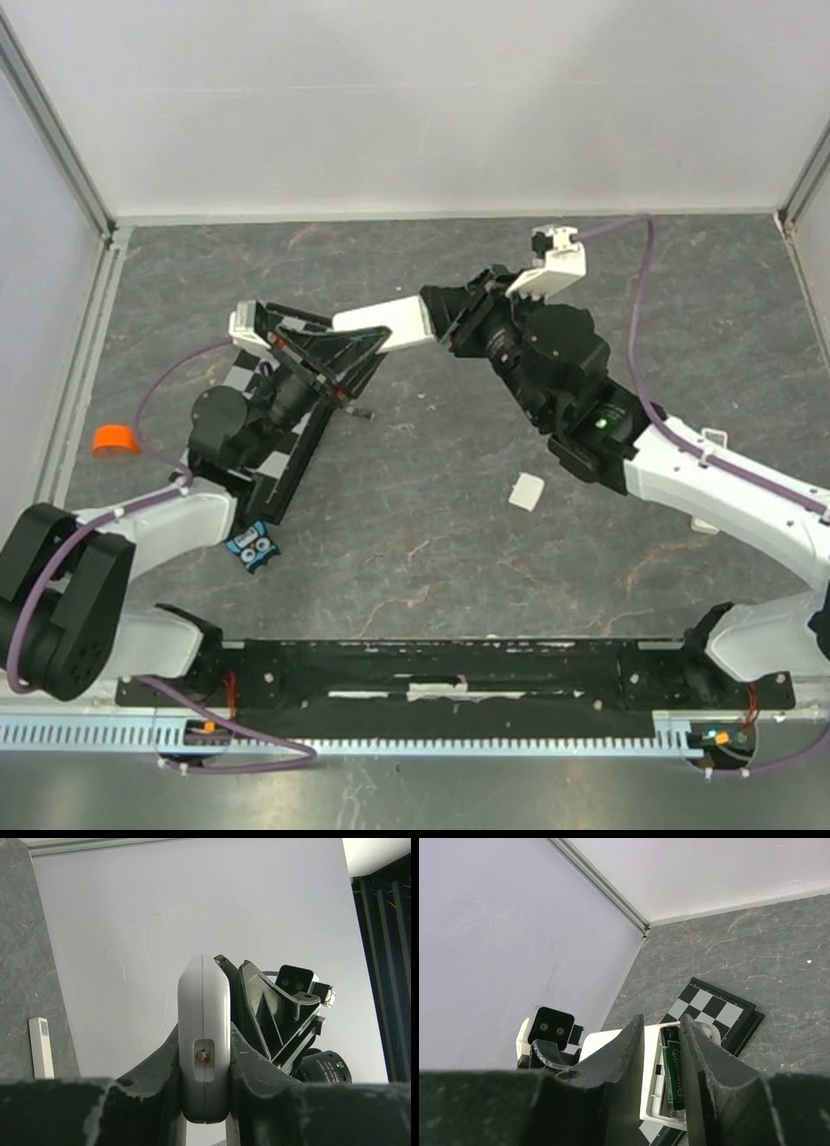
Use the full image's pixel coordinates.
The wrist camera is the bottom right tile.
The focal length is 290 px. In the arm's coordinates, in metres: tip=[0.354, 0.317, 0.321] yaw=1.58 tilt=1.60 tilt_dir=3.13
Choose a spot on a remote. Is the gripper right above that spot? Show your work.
Remote: at (653, 1072)
Spot straight below the gripper: (674, 1029)
Error right in the image ~ -0.018 m
Error up in the image ~ -0.018 m
Image right, in the arm's axes = (cos(yaw), sin(yaw)) = (cos(1.58), sin(1.58)) = (-0.009, 1.000)
Image up, in the arm's axes = (-sin(yaw), cos(yaw)) = (-1.000, -0.009)
Move = error right * image right + error up * image up = -0.018 * (-0.009, 1.000) + (-0.018) * (-1.000, -0.009) = (0.018, -0.018) m
Goal = tip + move = (0.354, 0.317) + (0.018, -0.018) = (0.372, 0.299) m
Distance to move = sqrt(0.018**2 + (-0.018)**2) = 0.025 m
Lined up (within 0.02 m)? 0.025 >= 0.02, so no
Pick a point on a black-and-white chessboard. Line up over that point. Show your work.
Black-and-white chessboard: at (717, 1010)
Spot straight below the gripper: (674, 1029)
Error right in the image ~ -0.083 m, ignoring height (the point only appears right of the landing spot because of the viewpoint)
Error up in the image ~ 0.204 m
Image right, in the arm's axes = (cos(yaw), sin(yaw)) = (cos(1.58), sin(1.58)) = (-0.009, 1.000)
Image up, in the arm's axes = (-sin(yaw), cos(yaw)) = (-1.000, -0.009)
Move = error right * image right + error up * image up = -0.083 * (-0.009, 1.000) + 0.204 * (-1.000, -0.009) = (-0.203, -0.085) m
Goal = tip + move = (0.354, 0.317) + (-0.203, -0.085) = (0.151, 0.232) m
Distance to move = sqrt((-0.203)**2 + (-0.085)**2) = 0.220 m
Lined up before moving (within 0.02 m)? 0.220 >= 0.02, so no
